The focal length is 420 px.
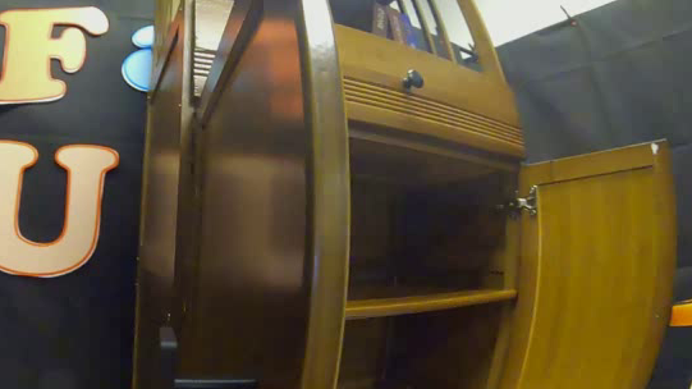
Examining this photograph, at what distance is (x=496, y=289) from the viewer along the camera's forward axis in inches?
26.81

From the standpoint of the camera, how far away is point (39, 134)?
63.9 cm

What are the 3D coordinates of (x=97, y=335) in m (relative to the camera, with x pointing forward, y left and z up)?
(0.666, 0.475, -0.334)

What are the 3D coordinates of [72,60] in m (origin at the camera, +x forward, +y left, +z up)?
(0.692, 0.554, 0.347)

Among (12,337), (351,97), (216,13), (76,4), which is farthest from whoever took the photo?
(76,4)

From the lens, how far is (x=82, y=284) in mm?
656

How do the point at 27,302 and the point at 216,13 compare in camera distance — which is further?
the point at 27,302

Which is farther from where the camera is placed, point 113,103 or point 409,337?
point 409,337

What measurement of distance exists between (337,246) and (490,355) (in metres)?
0.672

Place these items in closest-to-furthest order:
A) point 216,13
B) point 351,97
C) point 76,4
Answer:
point 216,13 < point 351,97 < point 76,4

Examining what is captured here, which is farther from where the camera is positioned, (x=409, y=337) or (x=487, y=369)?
(x=409, y=337)

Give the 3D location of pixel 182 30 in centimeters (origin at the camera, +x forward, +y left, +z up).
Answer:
(39.1, 16.1, 20.8)

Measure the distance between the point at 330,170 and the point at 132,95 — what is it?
0.797m

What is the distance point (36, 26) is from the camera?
0.659 m

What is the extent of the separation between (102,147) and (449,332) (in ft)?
2.642

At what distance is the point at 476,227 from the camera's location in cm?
75.0

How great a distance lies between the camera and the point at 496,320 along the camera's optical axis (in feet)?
2.181

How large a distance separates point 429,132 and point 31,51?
815mm

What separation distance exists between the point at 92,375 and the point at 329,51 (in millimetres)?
868

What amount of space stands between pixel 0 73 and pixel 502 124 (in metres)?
0.989

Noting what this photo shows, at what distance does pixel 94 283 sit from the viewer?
2.190 ft

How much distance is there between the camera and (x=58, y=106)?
666mm

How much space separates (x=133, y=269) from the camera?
0.712 metres
